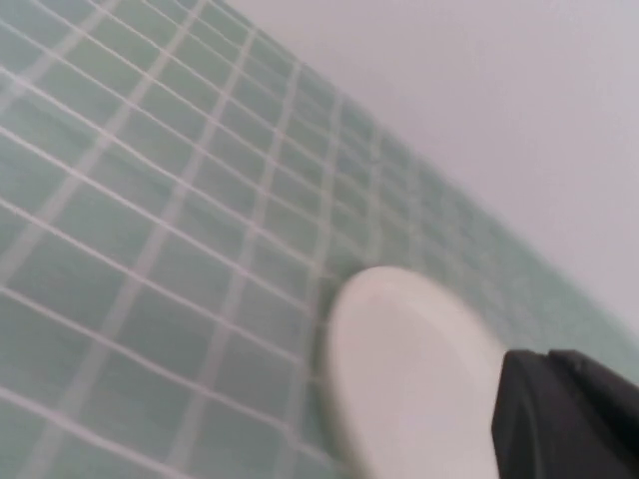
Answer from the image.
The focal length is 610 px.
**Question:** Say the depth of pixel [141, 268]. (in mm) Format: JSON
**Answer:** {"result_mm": 371}

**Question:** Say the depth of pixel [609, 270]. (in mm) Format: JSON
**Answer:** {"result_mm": 763}

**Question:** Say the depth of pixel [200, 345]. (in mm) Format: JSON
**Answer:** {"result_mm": 361}

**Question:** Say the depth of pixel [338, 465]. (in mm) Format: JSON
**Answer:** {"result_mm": 357}

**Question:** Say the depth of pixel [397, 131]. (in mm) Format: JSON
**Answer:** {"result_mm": 748}

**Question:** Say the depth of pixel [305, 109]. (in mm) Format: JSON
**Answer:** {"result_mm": 663}

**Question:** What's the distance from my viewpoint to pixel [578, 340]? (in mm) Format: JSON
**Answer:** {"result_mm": 675}

